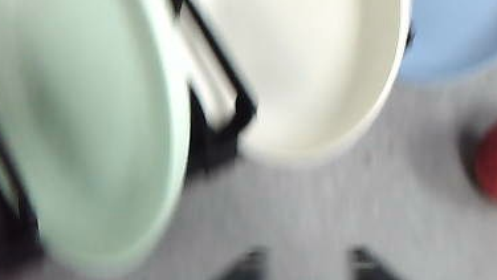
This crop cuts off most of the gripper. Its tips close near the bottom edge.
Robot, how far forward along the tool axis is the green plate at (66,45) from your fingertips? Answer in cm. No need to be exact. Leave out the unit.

22

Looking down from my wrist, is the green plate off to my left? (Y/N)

Y

